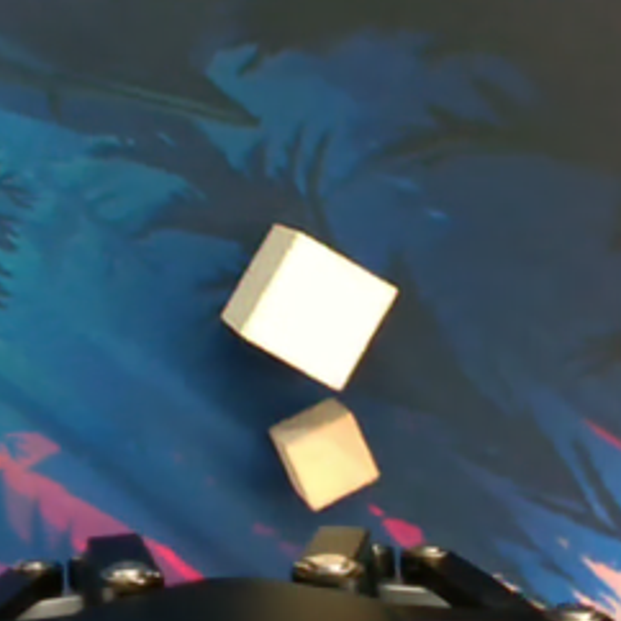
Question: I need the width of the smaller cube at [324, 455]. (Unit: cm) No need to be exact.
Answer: Around 2 cm, I'd say.

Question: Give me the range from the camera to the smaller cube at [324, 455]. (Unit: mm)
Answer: Around 306 mm.

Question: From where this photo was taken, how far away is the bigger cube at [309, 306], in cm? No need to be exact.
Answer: 29 cm from the camera.

